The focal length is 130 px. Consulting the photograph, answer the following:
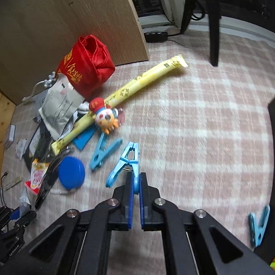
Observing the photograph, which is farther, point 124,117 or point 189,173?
point 124,117

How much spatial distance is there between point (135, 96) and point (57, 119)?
12.5cm

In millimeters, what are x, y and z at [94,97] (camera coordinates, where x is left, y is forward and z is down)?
(74, 214, -69)

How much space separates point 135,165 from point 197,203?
8.8 centimetres

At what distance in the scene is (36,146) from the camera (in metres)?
0.201

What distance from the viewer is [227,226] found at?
0.108 metres

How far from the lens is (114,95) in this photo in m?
0.169

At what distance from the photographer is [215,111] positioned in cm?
15.4

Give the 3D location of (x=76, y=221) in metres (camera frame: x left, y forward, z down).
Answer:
(0.035, 0.059, 0.047)

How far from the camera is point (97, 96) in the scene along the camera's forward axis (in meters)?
0.214

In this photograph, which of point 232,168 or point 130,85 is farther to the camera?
point 130,85

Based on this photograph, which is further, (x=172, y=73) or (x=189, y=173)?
(x=172, y=73)

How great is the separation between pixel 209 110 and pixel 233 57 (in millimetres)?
137

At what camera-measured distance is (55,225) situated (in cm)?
5.2

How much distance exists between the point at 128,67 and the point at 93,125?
0.384 feet

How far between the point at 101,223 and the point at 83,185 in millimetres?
130

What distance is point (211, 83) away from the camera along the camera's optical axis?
0.540 feet

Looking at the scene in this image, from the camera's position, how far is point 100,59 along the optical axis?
155 millimetres

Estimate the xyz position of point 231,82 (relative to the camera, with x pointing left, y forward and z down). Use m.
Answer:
(-0.146, 0.154, -0.085)

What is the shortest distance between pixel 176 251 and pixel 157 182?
0.374ft

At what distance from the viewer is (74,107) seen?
16.6 cm
